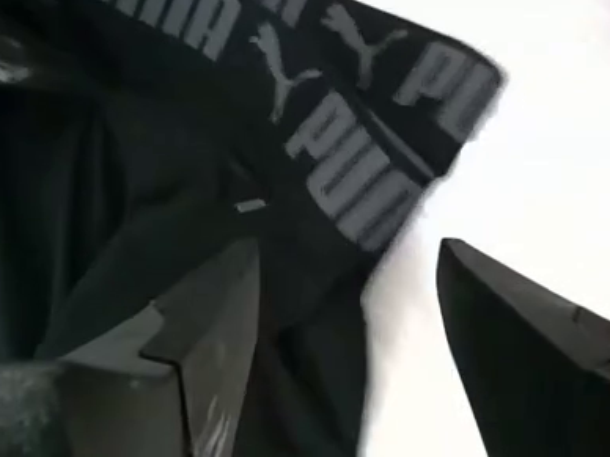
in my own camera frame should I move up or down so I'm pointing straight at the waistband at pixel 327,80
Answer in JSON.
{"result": "up"}
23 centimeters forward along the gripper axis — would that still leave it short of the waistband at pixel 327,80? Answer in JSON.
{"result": false}
